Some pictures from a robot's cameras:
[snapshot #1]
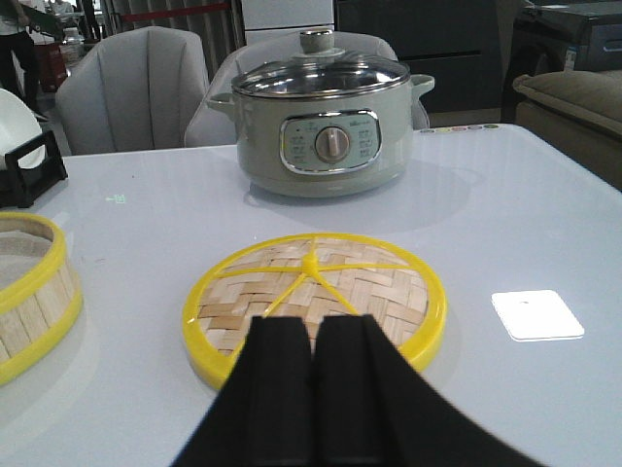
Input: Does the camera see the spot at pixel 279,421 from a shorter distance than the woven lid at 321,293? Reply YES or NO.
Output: YES.
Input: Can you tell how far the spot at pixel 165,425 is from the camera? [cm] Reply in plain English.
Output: 32.3 cm, roughly.
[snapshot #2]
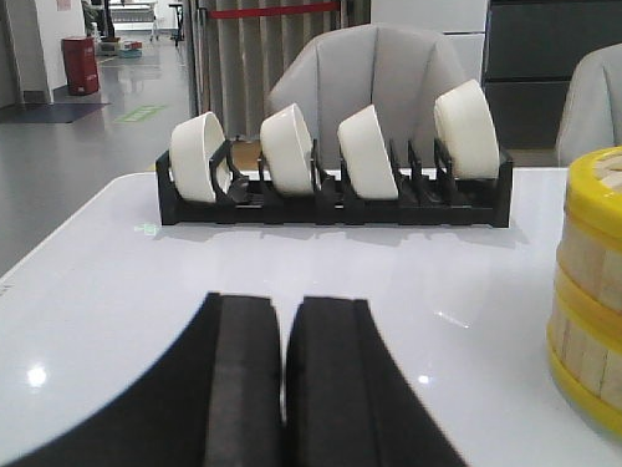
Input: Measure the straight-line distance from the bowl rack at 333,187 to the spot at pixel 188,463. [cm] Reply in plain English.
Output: That's roughly 69.7 cm.
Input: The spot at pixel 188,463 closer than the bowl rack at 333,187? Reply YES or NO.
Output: YES.
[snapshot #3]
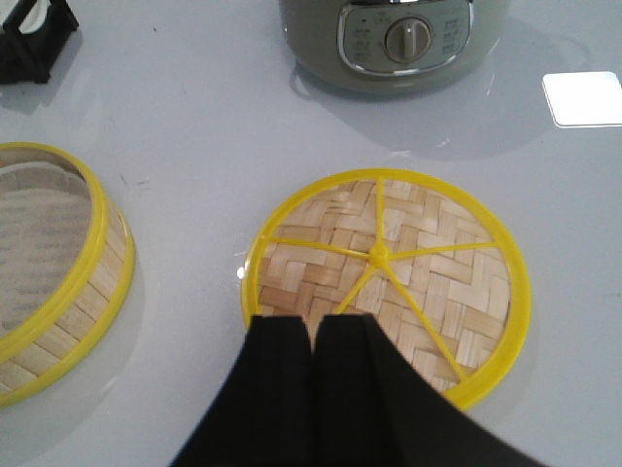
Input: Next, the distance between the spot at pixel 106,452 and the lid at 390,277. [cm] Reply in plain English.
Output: approx 23.7 cm
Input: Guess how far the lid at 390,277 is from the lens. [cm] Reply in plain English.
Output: Looks like 35.3 cm.
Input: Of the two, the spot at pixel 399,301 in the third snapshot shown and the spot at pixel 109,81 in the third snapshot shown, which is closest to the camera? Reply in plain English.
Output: The spot at pixel 399,301 in the third snapshot shown is nearer.
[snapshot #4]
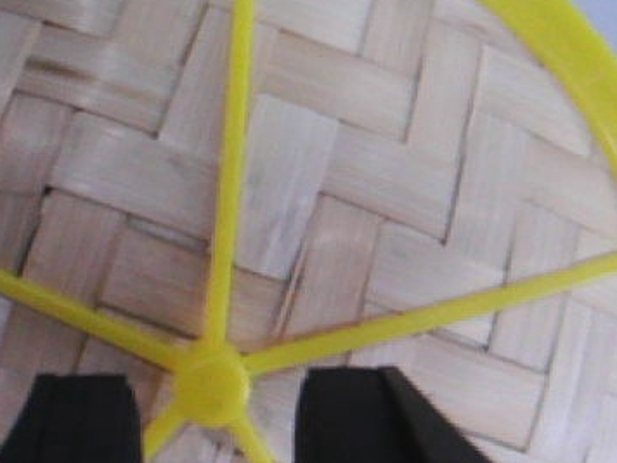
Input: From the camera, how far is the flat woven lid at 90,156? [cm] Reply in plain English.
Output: About 16.4 cm.
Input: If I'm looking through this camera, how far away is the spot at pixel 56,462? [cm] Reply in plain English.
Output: Depth: 9.1 cm.
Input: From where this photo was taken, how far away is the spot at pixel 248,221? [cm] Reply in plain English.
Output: 16.6 cm.
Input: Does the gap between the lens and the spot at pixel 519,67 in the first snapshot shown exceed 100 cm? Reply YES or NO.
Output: YES.
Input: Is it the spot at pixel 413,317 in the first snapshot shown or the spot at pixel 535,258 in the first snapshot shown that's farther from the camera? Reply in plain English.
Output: The spot at pixel 535,258 in the first snapshot shown.
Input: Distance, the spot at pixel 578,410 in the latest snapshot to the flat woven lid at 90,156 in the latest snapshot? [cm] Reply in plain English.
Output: Close to 11.4 cm.
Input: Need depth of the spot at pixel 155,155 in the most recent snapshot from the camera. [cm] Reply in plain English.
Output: About 16.6 cm.
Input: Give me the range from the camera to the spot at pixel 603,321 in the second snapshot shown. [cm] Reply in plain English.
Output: Estimated at 38.0 cm.
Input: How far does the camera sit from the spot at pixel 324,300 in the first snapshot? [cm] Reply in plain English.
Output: It's about 37.2 cm away.
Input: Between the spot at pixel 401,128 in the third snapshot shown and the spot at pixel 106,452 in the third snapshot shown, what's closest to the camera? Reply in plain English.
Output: The spot at pixel 106,452 in the third snapshot shown is nearer.
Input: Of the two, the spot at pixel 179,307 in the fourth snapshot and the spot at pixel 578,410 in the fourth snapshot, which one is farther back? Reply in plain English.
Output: I'd go with the spot at pixel 578,410 in the fourth snapshot.
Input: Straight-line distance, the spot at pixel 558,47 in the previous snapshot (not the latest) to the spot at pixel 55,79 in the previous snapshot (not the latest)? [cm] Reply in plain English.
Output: Close to 59.8 cm.
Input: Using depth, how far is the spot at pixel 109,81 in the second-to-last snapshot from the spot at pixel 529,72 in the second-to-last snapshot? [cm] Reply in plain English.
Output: Roughly 48.7 cm.
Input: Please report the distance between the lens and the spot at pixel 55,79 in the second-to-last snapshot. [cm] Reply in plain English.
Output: 60.2 cm from the camera.
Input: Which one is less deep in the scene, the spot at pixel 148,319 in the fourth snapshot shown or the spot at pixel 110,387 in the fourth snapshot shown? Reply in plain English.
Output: Looks like the spot at pixel 110,387 in the fourth snapshot shown.
